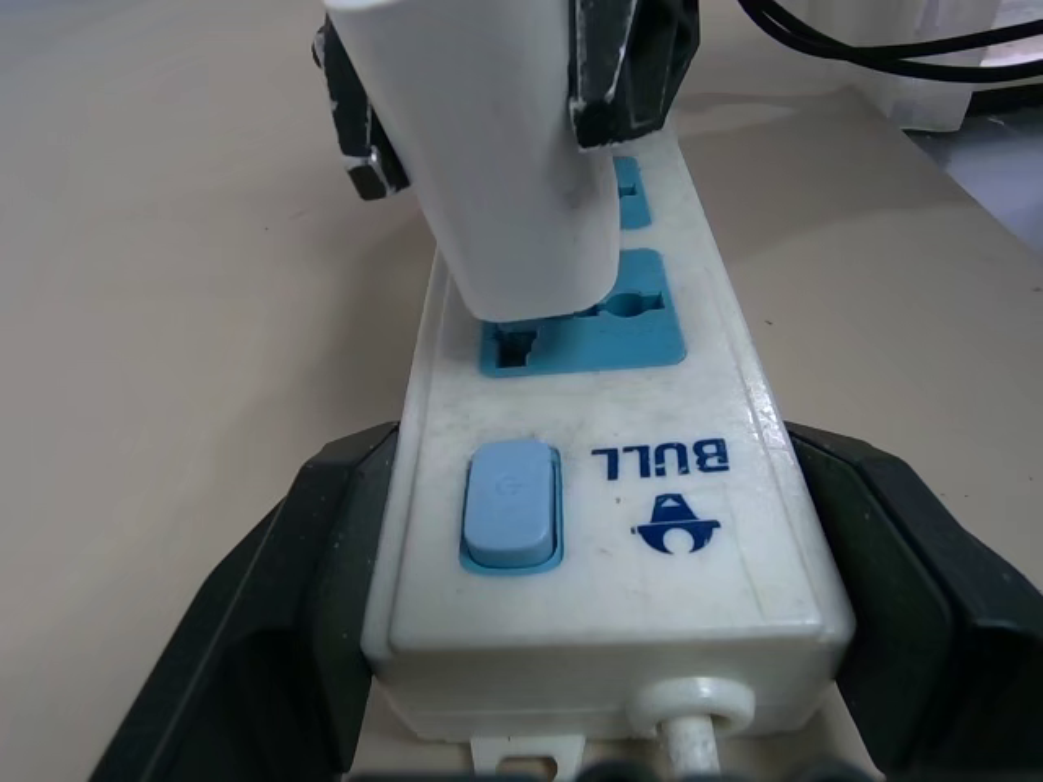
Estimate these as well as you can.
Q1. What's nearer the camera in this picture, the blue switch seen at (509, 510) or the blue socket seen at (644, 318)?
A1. The blue switch.

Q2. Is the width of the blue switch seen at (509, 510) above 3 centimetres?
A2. No.

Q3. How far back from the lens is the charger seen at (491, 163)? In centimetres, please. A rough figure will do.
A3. 7 centimetres.

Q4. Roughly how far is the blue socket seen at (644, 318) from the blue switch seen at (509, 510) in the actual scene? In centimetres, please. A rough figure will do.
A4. 4 centimetres.

